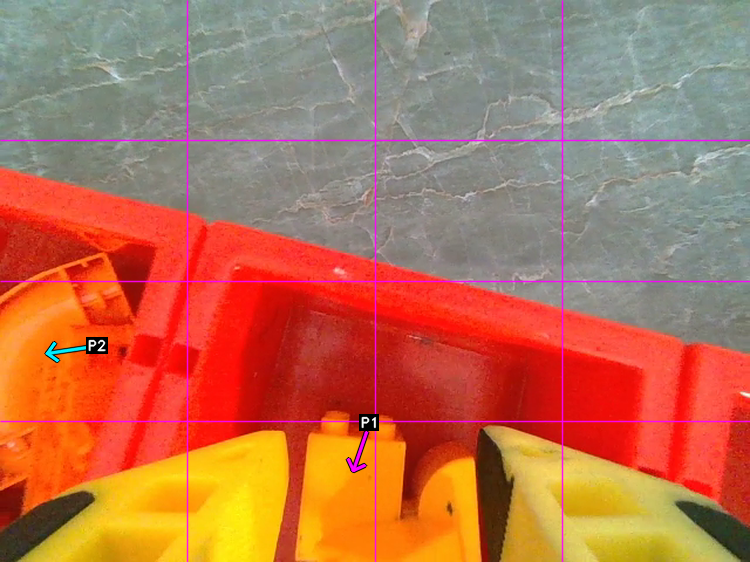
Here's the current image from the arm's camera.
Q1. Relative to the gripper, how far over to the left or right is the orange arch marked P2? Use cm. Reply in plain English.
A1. 10.5cm to the left to line up with the orange arch marked P2.

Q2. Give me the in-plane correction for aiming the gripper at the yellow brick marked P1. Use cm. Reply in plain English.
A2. It needs 0.7cm to the left and 4.4cm down.

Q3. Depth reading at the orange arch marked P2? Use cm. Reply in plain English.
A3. It's about 14.7cm away.

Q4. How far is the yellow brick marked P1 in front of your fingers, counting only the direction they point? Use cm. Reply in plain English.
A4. Estimated 3.5cm.

